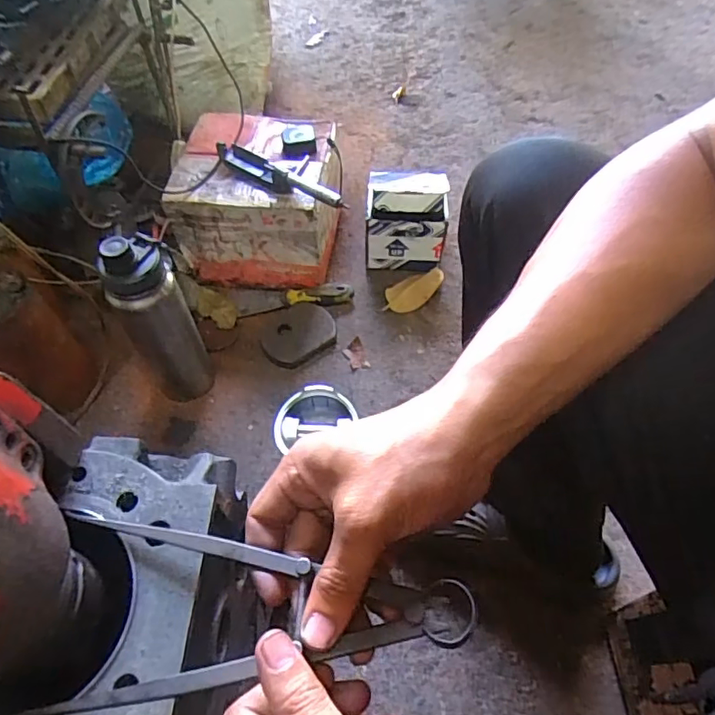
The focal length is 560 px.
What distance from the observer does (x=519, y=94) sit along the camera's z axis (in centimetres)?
119.4

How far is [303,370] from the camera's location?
809 millimetres

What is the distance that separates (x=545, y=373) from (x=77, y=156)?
1.934ft

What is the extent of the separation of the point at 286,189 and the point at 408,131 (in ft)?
1.561

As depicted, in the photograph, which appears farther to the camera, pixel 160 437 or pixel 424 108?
pixel 424 108

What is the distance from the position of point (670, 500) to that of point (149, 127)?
44.68 inches

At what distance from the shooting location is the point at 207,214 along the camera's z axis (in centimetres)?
77.7

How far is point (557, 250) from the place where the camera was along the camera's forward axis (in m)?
0.318

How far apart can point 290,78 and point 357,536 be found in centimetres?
122.4

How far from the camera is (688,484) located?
53.2 centimetres

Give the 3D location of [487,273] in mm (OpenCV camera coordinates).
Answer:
(99, -64, 421)

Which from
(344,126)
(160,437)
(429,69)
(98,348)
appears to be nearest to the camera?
(160,437)

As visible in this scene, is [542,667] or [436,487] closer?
[436,487]

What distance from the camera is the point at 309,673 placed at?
0.228 meters

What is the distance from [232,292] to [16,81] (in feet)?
1.228

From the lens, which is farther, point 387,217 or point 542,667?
point 387,217

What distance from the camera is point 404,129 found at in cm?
112.7

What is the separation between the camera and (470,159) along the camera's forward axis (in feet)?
3.527

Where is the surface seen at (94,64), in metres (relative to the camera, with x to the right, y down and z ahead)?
(-0.329, -0.367, 0.695)

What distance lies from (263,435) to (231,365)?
0.122 meters

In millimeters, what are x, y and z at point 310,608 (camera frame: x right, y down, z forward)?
(-21, 112, 249)

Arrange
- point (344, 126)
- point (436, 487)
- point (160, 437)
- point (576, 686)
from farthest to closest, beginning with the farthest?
1. point (344, 126)
2. point (160, 437)
3. point (576, 686)
4. point (436, 487)

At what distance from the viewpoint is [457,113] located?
115.8cm
